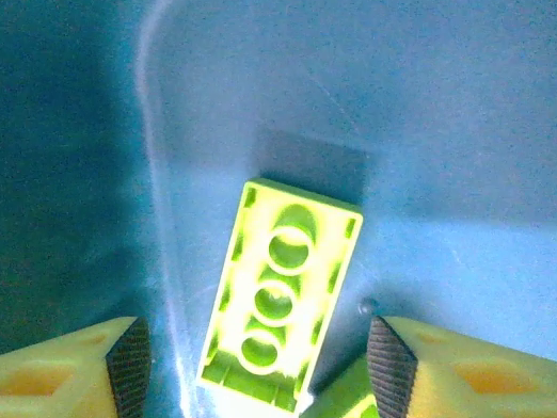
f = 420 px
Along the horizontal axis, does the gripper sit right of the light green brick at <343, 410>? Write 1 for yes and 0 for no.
0
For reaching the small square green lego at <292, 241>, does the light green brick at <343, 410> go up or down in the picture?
up
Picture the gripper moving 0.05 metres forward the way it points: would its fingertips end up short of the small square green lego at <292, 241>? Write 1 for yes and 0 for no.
0
